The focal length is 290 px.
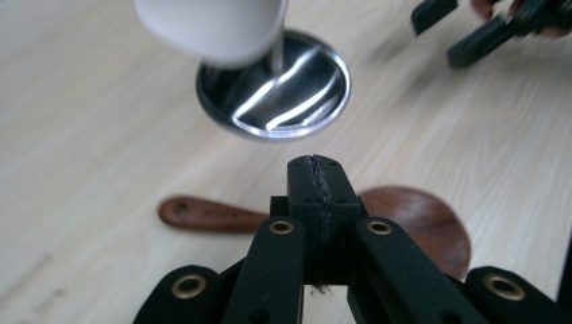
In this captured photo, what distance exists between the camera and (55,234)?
20.5 centimetres

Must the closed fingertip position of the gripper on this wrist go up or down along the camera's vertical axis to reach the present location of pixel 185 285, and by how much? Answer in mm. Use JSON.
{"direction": "down", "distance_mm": 17}

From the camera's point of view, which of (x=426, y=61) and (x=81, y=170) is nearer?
(x=81, y=170)

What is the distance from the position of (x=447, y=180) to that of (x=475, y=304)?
206mm

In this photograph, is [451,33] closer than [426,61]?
No

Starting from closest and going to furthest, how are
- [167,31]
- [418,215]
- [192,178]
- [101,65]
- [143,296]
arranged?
[167,31] < [143,296] < [418,215] < [192,178] < [101,65]

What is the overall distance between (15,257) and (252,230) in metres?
0.16

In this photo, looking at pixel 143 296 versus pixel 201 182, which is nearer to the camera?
pixel 143 296

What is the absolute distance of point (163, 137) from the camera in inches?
9.79

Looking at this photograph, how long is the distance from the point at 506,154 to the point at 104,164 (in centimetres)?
33.7

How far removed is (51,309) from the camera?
0.18m

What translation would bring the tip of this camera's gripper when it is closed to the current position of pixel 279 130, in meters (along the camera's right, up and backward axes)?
(-0.015, 0.035, -0.138)

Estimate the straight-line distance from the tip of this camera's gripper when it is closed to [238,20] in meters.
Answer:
0.09

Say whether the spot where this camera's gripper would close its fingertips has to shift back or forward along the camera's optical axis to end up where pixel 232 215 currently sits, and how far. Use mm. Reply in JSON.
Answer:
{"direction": "forward", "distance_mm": 88}

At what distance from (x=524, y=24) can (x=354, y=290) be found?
0.745 feet

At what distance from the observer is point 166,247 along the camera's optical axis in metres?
0.20

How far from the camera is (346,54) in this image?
1.007 ft

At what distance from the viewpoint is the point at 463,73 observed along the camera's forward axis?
298 mm

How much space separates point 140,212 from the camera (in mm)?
215

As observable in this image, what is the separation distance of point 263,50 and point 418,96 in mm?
201

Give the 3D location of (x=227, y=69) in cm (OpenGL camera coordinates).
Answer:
(-5.6, 8.9, -28.0)

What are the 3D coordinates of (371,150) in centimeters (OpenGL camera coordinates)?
(7.3, 1.0, -24.9)

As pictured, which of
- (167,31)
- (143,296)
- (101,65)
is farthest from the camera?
(101,65)

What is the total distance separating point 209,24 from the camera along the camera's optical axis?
0.15 metres

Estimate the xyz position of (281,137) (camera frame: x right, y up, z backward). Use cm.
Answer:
(-0.4, 2.1, -24.9)

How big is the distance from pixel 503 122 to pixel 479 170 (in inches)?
2.58

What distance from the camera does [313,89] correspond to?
27.4cm
